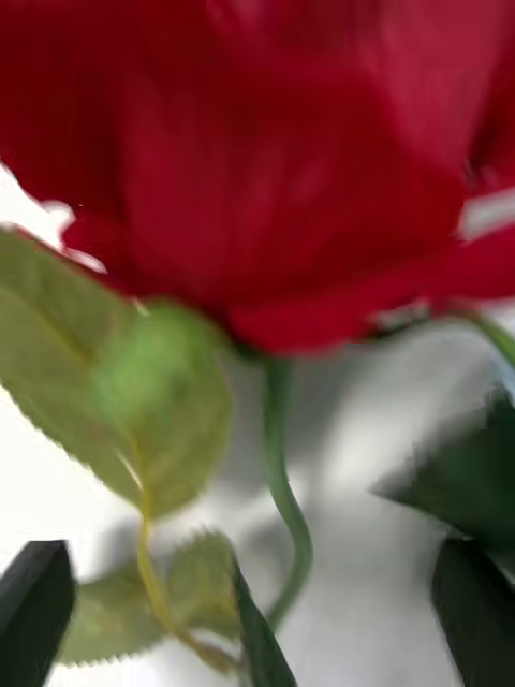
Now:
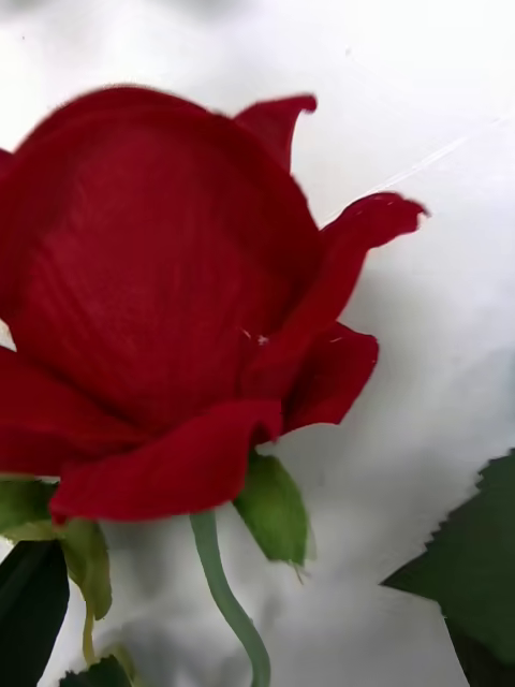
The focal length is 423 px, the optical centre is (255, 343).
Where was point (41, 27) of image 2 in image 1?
out of view
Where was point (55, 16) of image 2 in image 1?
out of view
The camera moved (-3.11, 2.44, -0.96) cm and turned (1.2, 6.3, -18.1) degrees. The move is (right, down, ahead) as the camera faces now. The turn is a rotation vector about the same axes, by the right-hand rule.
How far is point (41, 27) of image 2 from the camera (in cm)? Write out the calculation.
Match in image 1: out of view, so can't triangulate
Depth by eye: about 12.8 cm
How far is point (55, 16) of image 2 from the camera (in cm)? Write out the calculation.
Match in image 1: out of view, so can't triangulate
Depth by eye: about 12.8 cm
